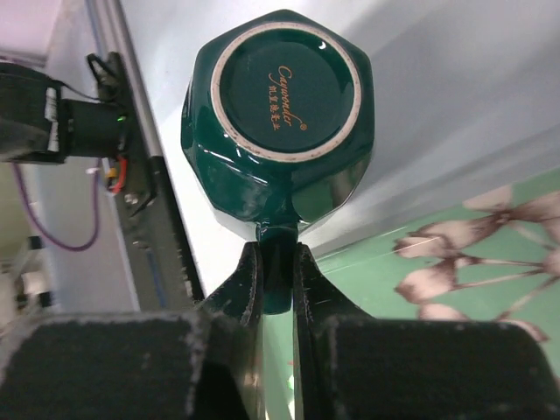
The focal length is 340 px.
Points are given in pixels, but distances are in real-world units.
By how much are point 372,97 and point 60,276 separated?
28.19 inches

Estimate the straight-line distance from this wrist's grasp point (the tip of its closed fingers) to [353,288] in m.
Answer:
0.081

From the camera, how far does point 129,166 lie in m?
0.404

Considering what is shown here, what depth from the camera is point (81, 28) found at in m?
0.502

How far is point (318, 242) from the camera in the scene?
0.231 m

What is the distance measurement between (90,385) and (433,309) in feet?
0.587

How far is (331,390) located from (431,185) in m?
0.168

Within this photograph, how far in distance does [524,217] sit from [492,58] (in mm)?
75

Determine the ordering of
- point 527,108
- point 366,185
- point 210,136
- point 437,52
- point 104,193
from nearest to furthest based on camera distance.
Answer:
point 210,136 → point 527,108 → point 437,52 → point 366,185 → point 104,193

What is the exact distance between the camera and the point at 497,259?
15.7 centimetres

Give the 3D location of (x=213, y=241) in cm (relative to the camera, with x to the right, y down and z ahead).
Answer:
(-6.4, 2.6, 31.3)

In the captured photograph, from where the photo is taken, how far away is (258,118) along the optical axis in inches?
4.06

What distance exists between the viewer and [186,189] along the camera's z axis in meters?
0.339

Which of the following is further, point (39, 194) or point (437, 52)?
point (39, 194)

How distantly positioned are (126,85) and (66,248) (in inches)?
14.29

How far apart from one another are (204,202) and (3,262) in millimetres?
934

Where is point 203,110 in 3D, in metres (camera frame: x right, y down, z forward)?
(-0.024, -0.031, 0.104)

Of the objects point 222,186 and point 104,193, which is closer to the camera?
point 222,186

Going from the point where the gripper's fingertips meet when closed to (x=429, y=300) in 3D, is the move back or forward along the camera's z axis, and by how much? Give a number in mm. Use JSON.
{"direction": "forward", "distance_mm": 30}

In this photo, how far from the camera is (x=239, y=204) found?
115mm

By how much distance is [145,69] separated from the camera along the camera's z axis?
0.384 m

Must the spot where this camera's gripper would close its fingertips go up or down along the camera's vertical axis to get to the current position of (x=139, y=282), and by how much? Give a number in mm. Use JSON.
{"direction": "down", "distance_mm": 68}

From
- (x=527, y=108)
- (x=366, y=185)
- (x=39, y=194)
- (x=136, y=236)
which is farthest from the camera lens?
(x=39, y=194)

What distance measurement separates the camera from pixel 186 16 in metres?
0.324

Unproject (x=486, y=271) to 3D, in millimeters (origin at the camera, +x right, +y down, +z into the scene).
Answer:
(96, 28, 160)

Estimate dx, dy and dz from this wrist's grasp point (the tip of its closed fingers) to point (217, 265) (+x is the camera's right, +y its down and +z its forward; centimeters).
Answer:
(-5.9, 3.2, 16.1)

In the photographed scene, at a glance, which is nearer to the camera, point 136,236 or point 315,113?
point 315,113
